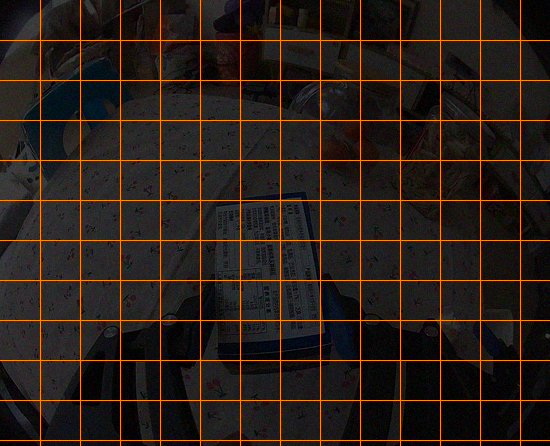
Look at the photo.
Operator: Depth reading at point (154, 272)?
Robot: The camera is 6.7 inches from point (154, 272).
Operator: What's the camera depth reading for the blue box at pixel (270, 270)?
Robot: Close to 4.2 inches.
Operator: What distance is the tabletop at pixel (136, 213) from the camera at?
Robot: Maybe 7.8 inches.
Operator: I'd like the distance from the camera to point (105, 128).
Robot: The camera is 11.4 inches from point (105, 128).
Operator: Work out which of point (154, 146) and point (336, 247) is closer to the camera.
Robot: Point (336, 247) is in front.
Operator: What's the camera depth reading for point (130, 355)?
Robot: Estimated at 2.2 inches.
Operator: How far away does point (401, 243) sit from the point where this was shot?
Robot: Roughly 8.3 inches from the viewpoint.
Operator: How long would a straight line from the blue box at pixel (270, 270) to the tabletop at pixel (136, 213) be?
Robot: Close to 7.0 inches.
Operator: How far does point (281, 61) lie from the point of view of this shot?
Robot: It's roughly 31.4 inches from the lens.
